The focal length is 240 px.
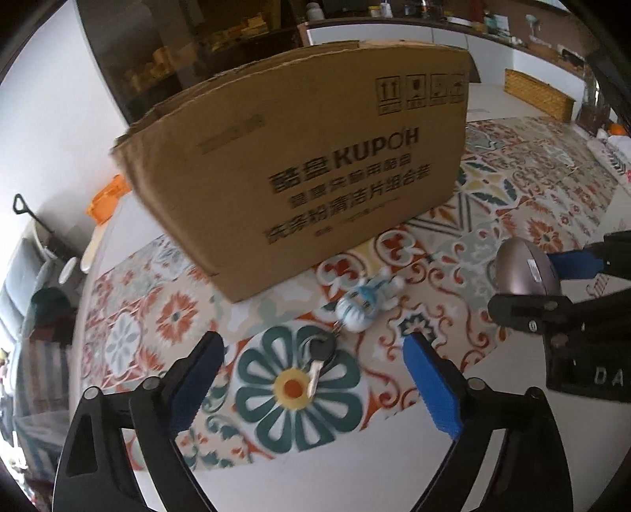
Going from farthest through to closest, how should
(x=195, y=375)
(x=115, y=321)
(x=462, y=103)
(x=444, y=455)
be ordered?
(x=115, y=321) → (x=462, y=103) → (x=444, y=455) → (x=195, y=375)

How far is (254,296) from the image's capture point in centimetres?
19.6

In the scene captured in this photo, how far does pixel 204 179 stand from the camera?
106 millimetres

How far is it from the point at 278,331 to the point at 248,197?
9.8 cm

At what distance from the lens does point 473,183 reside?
22.1 centimetres

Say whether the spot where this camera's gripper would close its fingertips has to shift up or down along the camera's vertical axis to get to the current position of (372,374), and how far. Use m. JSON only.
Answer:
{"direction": "down", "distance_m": 0.034}

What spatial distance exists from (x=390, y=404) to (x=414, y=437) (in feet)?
0.093

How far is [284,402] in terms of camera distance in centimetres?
14.1

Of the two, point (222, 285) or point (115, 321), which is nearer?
point (222, 285)

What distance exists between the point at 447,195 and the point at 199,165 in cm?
21.4

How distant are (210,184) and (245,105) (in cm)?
4.3

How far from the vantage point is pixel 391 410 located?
0.125 m

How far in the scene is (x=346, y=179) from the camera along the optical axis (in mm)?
144

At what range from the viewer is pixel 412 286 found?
17.1 centimetres

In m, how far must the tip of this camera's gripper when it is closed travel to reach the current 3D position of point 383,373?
0.057

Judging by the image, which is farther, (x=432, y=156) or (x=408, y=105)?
(x=432, y=156)

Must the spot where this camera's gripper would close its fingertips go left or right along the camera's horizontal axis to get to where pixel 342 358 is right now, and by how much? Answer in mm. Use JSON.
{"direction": "right", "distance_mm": 20}

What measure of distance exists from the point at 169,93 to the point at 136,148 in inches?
43.71

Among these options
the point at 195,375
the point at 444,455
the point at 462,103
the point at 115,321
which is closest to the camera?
the point at 195,375

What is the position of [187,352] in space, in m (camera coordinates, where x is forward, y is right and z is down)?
(0.177, -0.106, 0.072)

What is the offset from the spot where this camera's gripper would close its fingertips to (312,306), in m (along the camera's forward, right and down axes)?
(0.050, 0.000, -0.006)

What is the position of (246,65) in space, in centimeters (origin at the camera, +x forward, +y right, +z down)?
(16.8, -6.4, -19.7)

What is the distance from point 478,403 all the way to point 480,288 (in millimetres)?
131

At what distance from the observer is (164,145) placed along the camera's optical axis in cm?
8.5

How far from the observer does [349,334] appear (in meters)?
0.161

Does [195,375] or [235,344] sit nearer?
[195,375]

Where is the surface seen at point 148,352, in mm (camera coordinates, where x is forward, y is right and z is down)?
(185, -160, 82)
